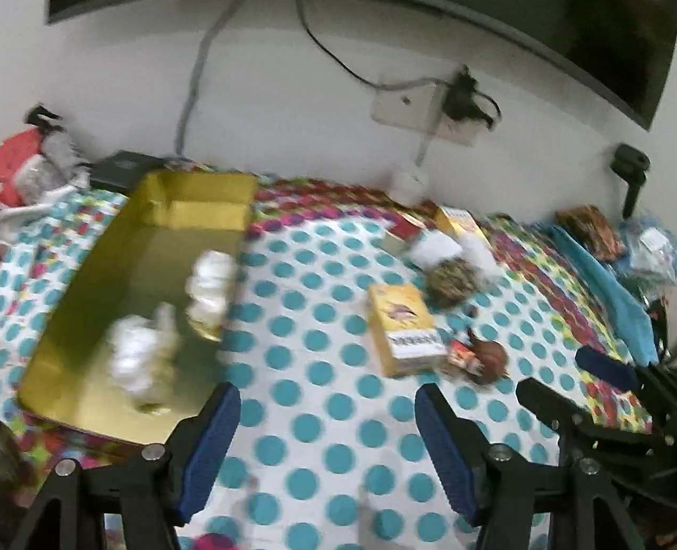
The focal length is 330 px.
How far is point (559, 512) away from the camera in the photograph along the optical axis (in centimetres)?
5.3

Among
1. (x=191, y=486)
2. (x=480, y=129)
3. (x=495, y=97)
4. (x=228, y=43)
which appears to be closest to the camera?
(x=191, y=486)

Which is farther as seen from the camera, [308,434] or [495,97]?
[495,97]

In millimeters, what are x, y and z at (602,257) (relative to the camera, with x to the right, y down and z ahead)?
(482, -42, 448)

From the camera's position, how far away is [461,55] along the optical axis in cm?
37.7

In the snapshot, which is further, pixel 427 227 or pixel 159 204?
pixel 427 227

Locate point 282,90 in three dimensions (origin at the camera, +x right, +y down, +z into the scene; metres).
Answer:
(-0.081, -0.278, 0.425)

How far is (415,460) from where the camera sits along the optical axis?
8.63 inches

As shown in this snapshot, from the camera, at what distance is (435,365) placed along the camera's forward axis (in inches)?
10.92

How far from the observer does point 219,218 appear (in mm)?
391

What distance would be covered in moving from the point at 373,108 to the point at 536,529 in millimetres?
553

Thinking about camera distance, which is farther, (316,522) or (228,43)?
(228,43)

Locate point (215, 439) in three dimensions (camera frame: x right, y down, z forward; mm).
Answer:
(-36, 48, 83)

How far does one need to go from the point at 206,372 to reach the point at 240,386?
0.103 ft

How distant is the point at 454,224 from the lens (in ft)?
1.437

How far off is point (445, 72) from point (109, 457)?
1.949 ft

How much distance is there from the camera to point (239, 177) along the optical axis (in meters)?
0.386

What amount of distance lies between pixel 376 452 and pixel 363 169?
0.426 meters

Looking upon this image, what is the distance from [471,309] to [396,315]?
0.126 meters

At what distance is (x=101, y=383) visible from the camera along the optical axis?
0.207 m

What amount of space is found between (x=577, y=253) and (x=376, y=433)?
50.8 centimetres

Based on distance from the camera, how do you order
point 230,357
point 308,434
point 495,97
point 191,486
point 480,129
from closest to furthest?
1. point 191,486
2. point 308,434
3. point 230,357
4. point 495,97
5. point 480,129

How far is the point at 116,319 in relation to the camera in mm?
255
